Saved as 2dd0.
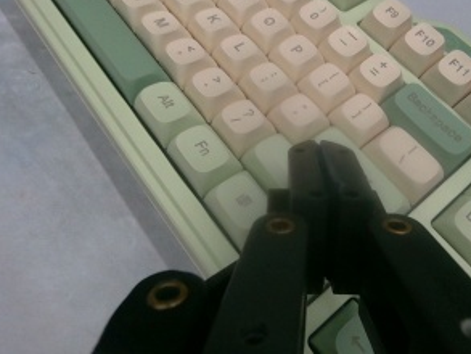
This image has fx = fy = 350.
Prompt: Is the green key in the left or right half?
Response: right

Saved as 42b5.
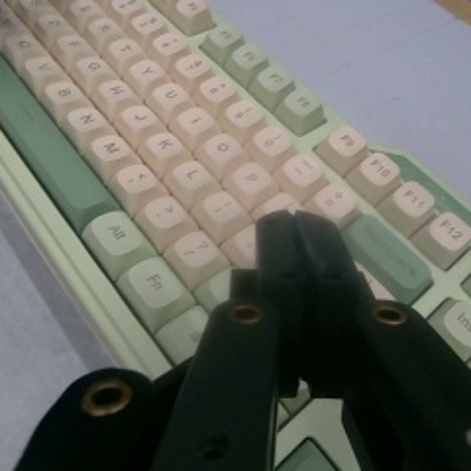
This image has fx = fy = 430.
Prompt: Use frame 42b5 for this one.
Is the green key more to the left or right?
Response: right

